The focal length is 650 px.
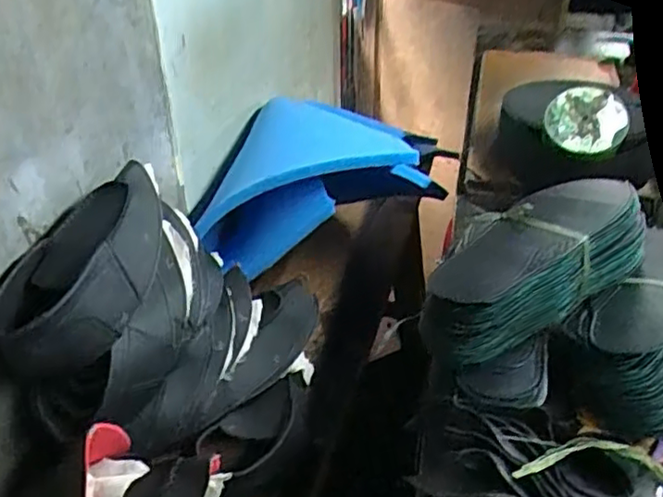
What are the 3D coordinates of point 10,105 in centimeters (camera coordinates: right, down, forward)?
(-35.6, -15.9, 72.2)

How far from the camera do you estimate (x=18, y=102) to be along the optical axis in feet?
2.371

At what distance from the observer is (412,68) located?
2.579 m

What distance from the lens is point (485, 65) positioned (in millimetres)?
1418

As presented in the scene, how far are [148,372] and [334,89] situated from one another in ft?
4.987

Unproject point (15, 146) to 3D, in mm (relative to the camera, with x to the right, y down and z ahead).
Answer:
(-365, -117, 752)

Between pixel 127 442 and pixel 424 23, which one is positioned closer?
pixel 127 442

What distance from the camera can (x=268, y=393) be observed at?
0.889 m

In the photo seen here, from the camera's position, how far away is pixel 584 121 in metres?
0.856

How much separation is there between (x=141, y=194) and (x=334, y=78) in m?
1.380

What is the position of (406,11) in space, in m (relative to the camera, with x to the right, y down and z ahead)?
(0.290, -0.921, 2.536)

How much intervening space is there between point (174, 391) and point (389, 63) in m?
2.050

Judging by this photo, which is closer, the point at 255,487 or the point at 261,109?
the point at 255,487

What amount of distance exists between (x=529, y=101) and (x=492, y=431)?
665mm

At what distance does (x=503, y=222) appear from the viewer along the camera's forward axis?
64.3cm

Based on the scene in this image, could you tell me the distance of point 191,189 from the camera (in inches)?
46.40

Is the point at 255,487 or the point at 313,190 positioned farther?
the point at 313,190

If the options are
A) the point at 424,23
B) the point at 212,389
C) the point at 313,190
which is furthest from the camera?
the point at 424,23

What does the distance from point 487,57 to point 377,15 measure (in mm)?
1439

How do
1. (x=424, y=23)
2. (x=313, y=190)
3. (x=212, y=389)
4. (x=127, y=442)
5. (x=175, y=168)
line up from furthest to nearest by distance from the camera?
1. (x=424, y=23)
2. (x=175, y=168)
3. (x=313, y=190)
4. (x=212, y=389)
5. (x=127, y=442)

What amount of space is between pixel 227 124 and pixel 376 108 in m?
1.701

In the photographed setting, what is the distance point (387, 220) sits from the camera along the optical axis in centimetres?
134.7

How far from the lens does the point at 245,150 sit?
3.996ft
